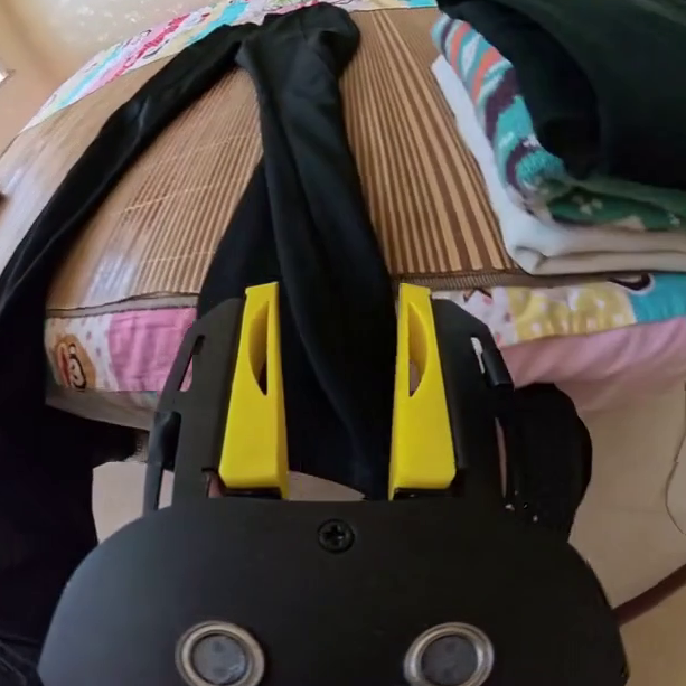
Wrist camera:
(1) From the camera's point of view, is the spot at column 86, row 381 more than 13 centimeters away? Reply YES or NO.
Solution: YES
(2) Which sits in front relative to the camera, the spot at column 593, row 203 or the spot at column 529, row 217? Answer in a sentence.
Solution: From the camera's viewpoint, the closer of the spot at column 593, row 203 and the spot at column 529, row 217 is the spot at column 593, row 203.
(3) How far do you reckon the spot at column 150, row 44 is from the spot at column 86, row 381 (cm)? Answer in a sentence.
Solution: A string stretched from the spot at column 150, row 44 to the spot at column 86, row 381 would measure 130.6 centimeters.
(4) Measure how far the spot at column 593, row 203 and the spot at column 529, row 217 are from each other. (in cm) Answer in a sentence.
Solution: The estimated distance from the spot at column 529, row 217 to the spot at column 593, row 203 is 5.4 centimeters.
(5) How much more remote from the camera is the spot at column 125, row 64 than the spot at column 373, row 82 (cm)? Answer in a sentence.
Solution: How much farther the spot at column 125, row 64 is than the spot at column 373, row 82 from the camera: 28.0 centimeters.
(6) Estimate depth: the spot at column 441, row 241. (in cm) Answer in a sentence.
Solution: The distance between the lens and the spot at column 441, row 241 is 24.6 centimeters.
